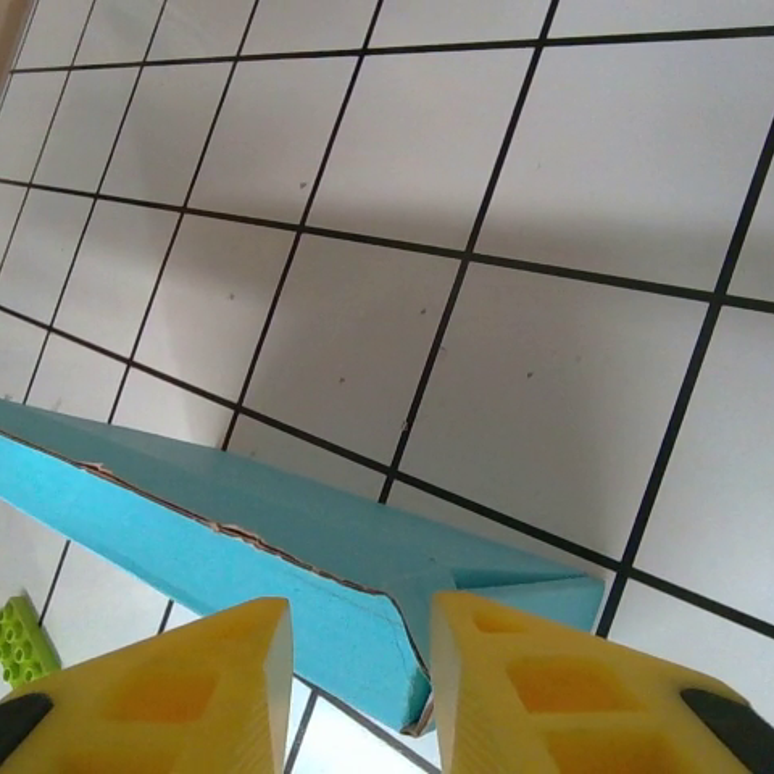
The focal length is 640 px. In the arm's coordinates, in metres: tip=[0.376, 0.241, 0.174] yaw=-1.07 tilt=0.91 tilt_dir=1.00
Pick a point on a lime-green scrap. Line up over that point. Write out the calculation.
Lime-green scrap: pixel (24, 652)
Spot straight below the gripper: (574, 606)
Error right in the image: about -0.330 m
Error up in the image: about -0.026 m
Image right, in the arm's axes = (cos(yaw), sin(yaw)) = (cos(-1.07), sin(-1.07)) = (0.480, -0.877)
Image up, in the arm's axes = (-sin(yaw), cos(yaw)) = (0.877, 0.480)
Move = error right * image right + error up * image up = -0.330 * (0.480, -0.877) + (-0.026) * (0.877, 0.480) = (-0.181, 0.277) m
Target = tip + move = (0.376, 0.241) + (-0.181, 0.277) = (0.195, 0.518) m
Length of the move = sqrt((-0.181)^2 + 0.277^2) = 0.331 m
Lined up before the move (within 0.02 m)? 0.331 >= 0.02, so no
